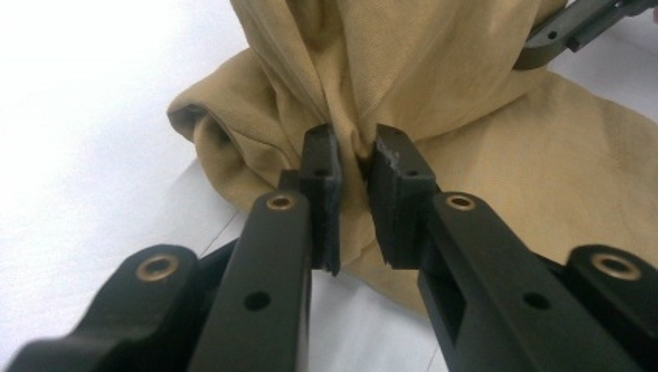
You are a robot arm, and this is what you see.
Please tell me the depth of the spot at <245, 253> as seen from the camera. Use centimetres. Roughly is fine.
Close to 6 centimetres.
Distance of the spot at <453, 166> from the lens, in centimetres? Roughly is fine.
The camera is 16 centimetres from the spot at <453, 166>.
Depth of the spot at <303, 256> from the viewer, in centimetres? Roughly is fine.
The depth is 6 centimetres.
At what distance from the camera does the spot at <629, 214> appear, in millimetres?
161 millimetres or so.
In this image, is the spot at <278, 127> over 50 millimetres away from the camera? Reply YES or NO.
YES
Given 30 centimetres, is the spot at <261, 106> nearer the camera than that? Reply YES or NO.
YES
